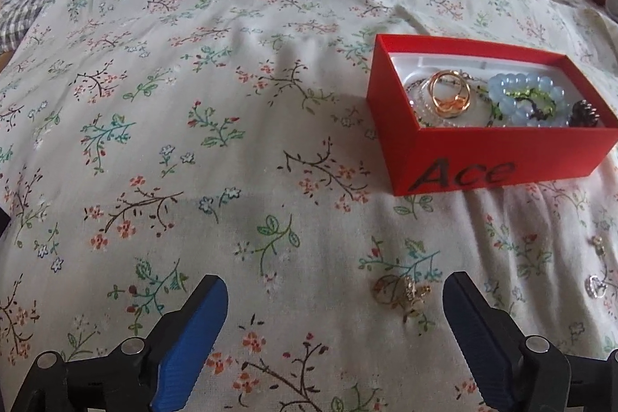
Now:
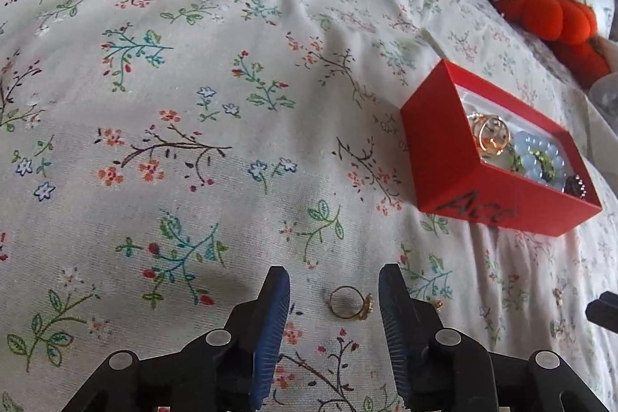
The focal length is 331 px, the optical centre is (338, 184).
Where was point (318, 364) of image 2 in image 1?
[281, 368]
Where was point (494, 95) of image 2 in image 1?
[459, 48]
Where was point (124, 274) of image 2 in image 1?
[114, 313]
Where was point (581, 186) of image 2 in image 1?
[592, 111]
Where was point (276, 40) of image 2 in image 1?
[226, 79]
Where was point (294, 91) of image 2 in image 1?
[244, 121]
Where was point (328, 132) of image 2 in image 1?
[273, 149]
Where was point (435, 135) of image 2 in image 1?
[388, 114]
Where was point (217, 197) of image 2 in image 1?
[177, 237]
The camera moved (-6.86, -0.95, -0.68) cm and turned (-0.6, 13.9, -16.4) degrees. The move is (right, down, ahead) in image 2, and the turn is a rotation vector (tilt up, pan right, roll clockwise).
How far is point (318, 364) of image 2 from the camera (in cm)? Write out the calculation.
Match in image 1: (281, 368)
Lens distortion: too large to triangulate
Depth ≈ 12.3 cm
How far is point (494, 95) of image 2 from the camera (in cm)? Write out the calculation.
Match in image 1: (459, 48)
Lens distortion: too large to triangulate
Depth ≈ 23.7 cm
